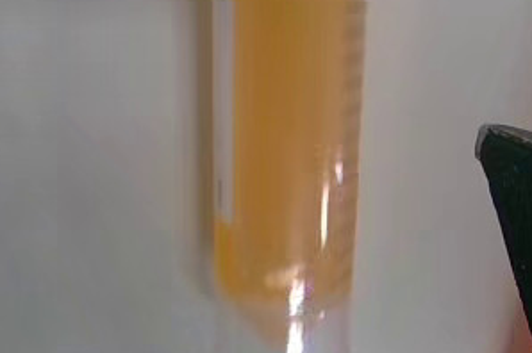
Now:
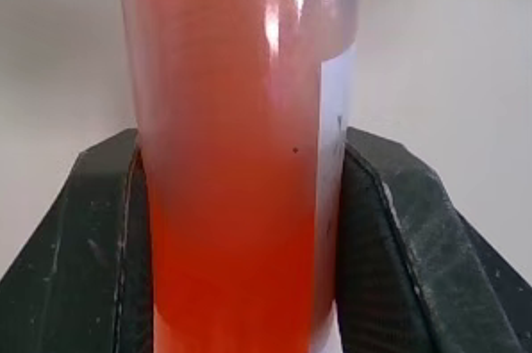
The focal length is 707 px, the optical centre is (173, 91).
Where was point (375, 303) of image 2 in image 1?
on the gripper
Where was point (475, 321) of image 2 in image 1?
on the gripper
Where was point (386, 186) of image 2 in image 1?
on the gripper
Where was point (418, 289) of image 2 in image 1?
on the gripper
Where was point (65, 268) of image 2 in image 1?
on the gripper
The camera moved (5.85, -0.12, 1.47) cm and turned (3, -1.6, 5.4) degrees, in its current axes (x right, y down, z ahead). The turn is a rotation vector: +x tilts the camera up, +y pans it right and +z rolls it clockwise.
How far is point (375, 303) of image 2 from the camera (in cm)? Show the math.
Match in image 1: it moves with the camera, so can't triangulate
Depth ≈ 7.1 cm
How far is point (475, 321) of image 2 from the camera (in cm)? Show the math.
Match in image 1: it moves with the camera, so can't triangulate
Depth ≈ 6.0 cm
